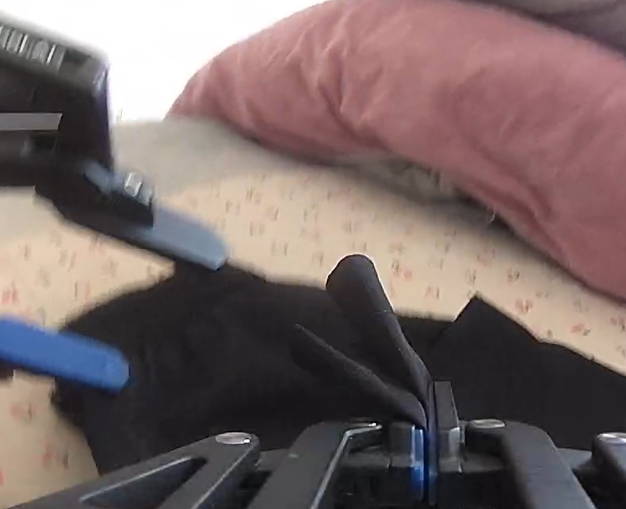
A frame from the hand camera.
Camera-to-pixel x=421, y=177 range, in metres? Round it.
about 0.59 metres
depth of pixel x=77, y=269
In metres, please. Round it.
about 0.39 metres
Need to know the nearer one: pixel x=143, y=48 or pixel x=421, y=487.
pixel x=421, y=487
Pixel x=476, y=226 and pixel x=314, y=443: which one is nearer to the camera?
pixel x=314, y=443
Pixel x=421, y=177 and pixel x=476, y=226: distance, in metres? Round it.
about 0.09 metres
